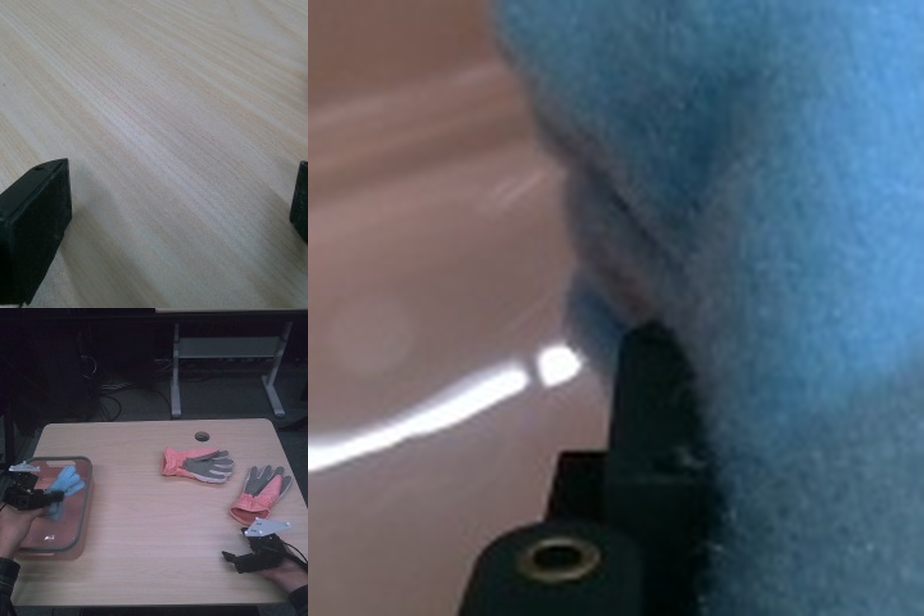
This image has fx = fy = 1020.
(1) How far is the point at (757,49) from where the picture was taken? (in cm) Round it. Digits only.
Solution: 9
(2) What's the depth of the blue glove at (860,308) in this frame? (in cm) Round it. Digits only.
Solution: 8
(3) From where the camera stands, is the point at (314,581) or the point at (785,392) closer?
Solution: point at (785,392)
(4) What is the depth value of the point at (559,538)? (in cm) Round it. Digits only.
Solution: 8
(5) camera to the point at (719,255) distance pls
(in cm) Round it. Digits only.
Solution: 9
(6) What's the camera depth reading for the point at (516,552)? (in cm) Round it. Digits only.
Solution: 7
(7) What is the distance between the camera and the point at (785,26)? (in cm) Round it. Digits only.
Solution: 9
